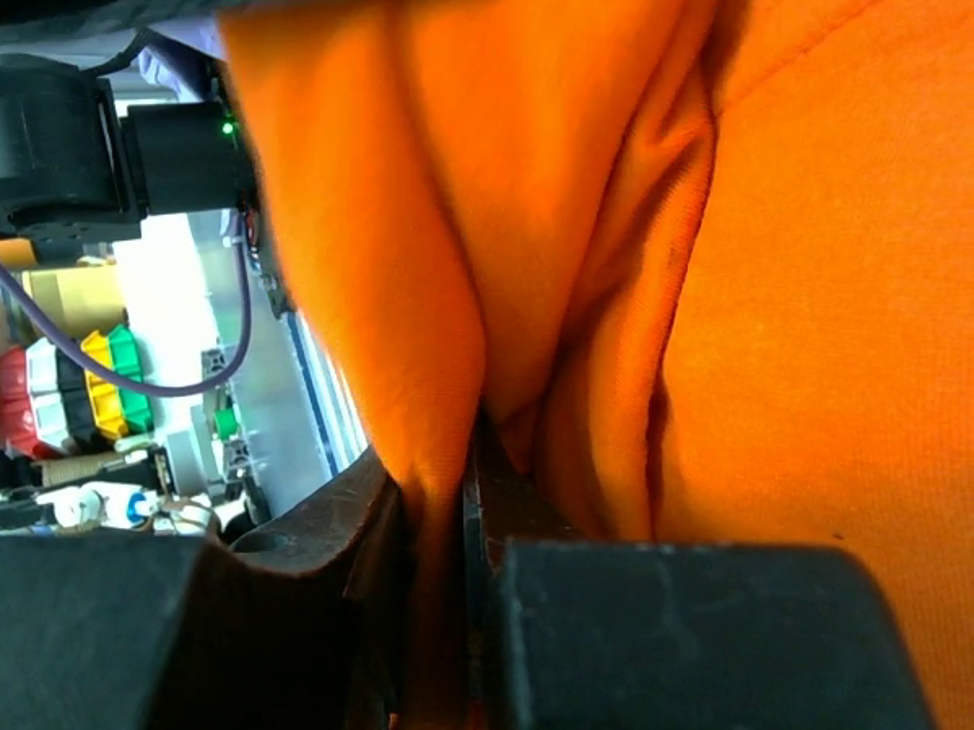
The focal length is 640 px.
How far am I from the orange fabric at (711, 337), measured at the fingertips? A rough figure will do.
7 centimeters
